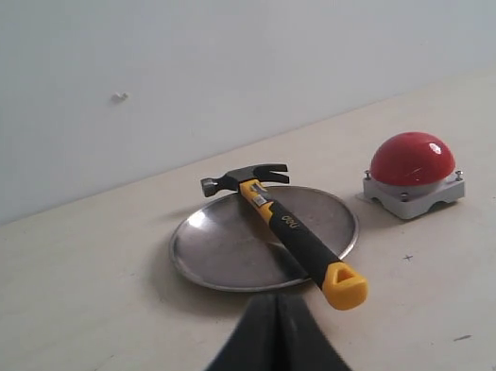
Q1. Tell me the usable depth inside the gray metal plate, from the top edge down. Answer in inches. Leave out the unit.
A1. 0.6

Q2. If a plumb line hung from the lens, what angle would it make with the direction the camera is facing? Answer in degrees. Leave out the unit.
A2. 64

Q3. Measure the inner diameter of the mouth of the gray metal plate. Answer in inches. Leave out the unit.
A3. 7.3

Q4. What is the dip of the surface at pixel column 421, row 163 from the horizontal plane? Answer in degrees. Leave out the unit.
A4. 48

